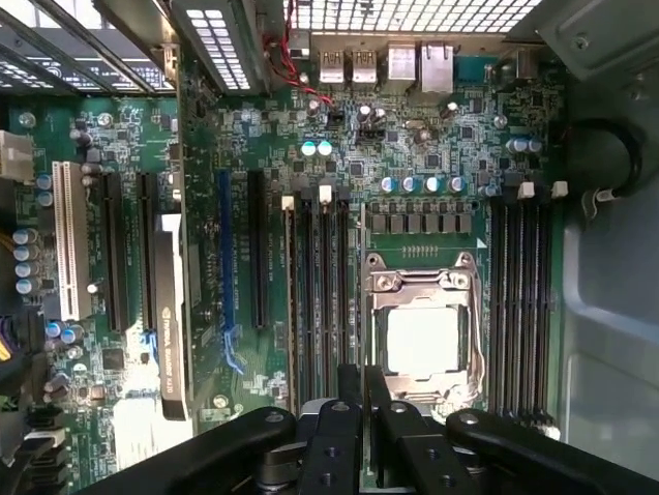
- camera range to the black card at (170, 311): 16.9 cm
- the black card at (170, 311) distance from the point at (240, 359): 8.5 cm
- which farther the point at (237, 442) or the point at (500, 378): the point at (500, 378)
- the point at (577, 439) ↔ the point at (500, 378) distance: 5.7 cm
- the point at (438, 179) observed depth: 23.5 cm
